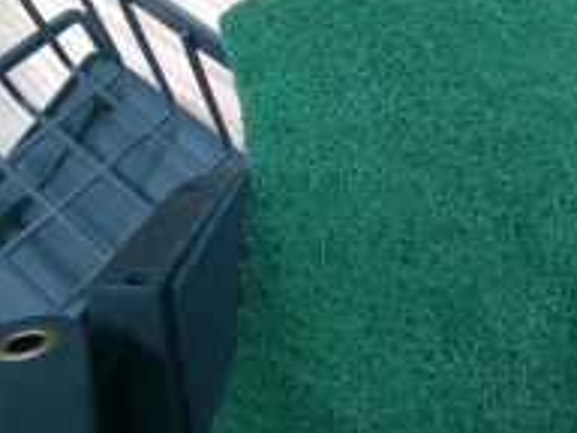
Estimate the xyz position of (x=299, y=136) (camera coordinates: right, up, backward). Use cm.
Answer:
(0.2, 1.1, -9.1)

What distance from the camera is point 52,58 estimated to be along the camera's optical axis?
308mm

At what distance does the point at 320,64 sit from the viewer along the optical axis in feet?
0.304

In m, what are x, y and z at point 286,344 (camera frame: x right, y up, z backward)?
(0.000, -0.017, -0.087)

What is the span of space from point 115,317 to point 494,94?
5.5cm

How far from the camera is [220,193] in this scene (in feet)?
0.294

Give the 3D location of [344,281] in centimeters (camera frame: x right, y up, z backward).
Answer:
(0.7, -0.8, -8.6)

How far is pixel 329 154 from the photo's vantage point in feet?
0.293

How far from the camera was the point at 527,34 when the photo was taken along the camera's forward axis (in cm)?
8.8

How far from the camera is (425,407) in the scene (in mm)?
79

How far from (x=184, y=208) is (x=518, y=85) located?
1.87 inches

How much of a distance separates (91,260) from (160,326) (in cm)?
16.0

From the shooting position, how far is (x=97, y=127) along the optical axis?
0.239 m

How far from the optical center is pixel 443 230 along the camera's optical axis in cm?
8.4

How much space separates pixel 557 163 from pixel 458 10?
0.027 meters

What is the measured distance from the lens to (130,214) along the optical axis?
22.4 cm

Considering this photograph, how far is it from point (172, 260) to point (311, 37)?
40mm
